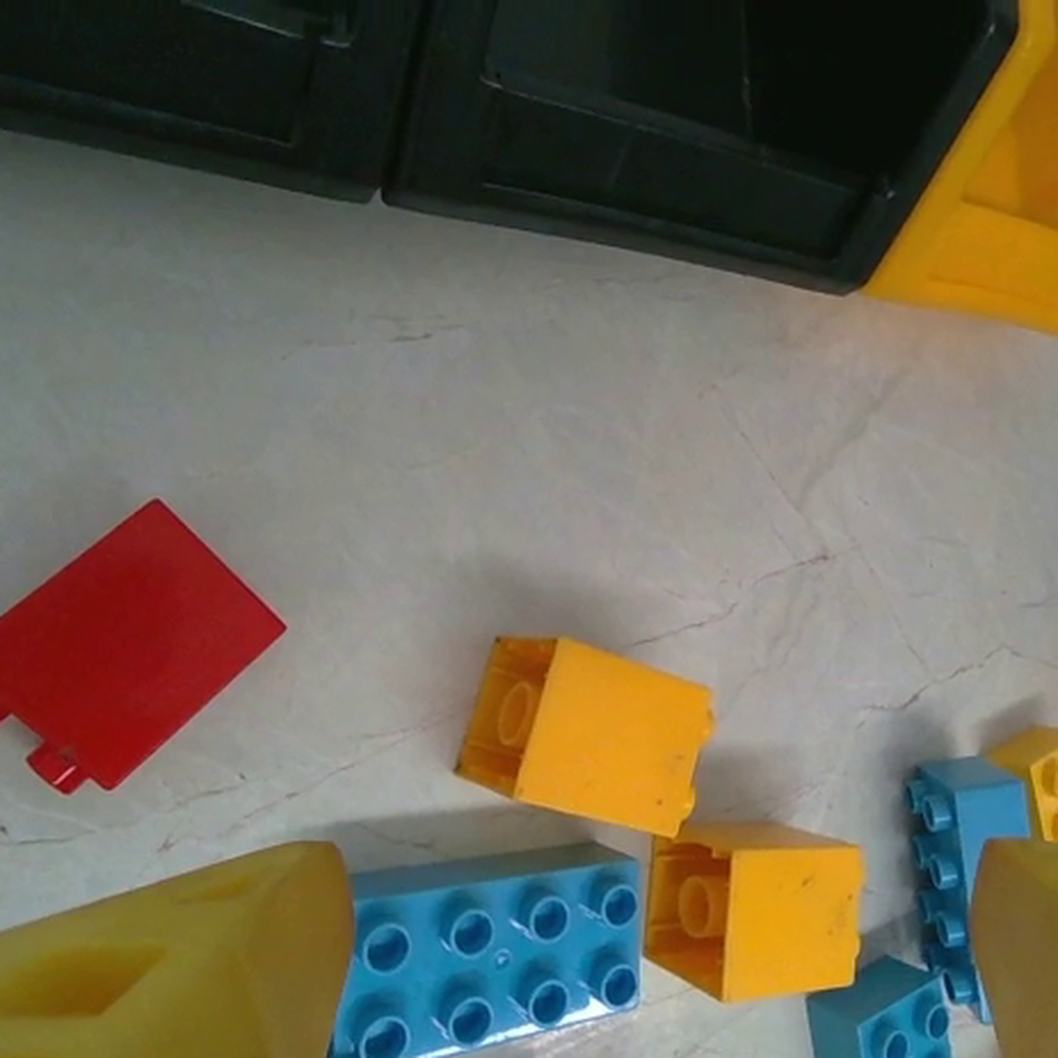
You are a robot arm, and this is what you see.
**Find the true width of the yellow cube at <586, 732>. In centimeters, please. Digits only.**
3.1

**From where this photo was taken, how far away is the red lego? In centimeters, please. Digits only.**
14.9

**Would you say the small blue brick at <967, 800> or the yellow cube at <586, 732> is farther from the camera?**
small blue brick

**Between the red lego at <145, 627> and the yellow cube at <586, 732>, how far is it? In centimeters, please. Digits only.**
7.9

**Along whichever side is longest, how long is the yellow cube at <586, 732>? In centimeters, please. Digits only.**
4.8

